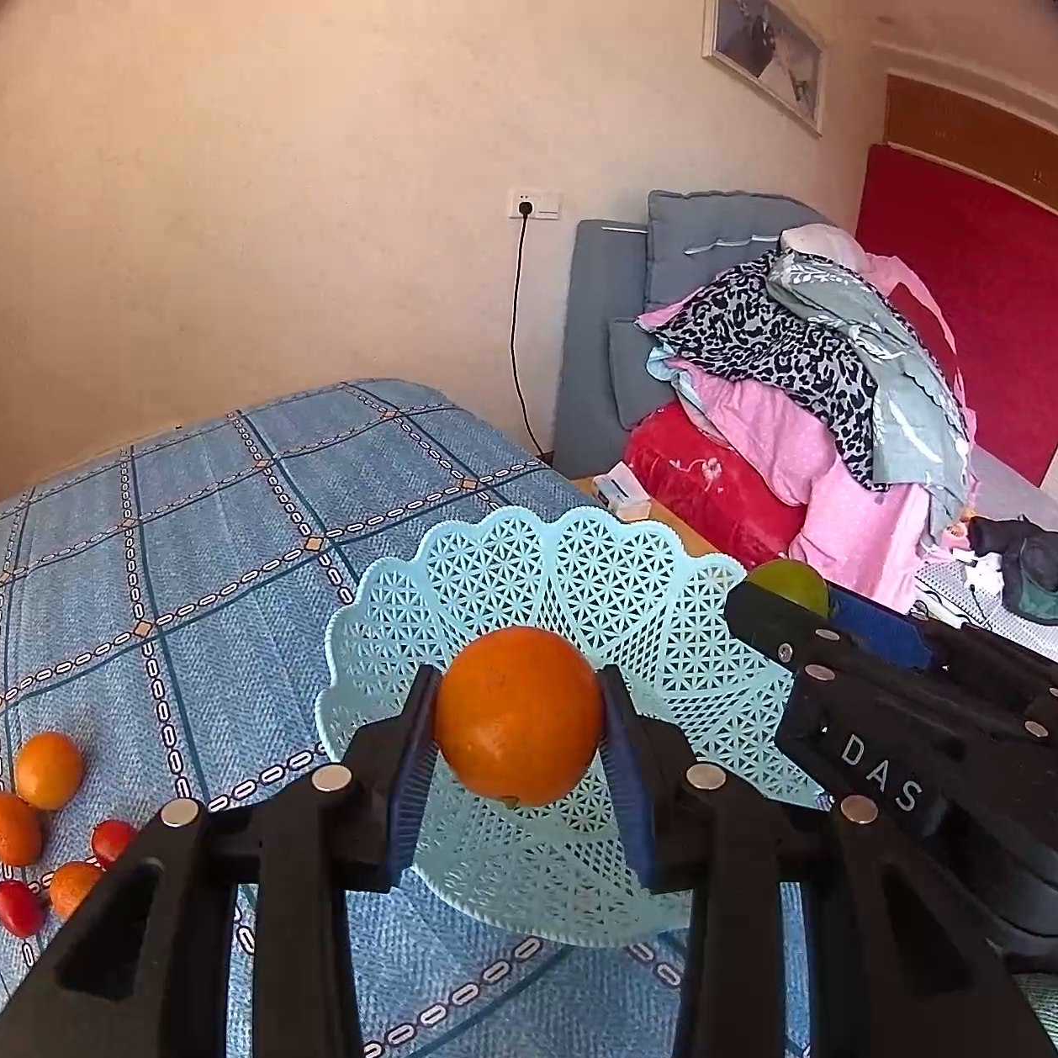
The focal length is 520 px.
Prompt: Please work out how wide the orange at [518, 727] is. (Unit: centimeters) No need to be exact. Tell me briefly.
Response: 3 cm, roughly.

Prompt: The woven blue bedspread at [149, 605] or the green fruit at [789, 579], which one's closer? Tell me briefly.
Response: The green fruit is nearer the lens.

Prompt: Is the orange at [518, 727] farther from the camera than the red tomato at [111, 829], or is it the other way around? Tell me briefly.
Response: The red tomato is the more distant one.

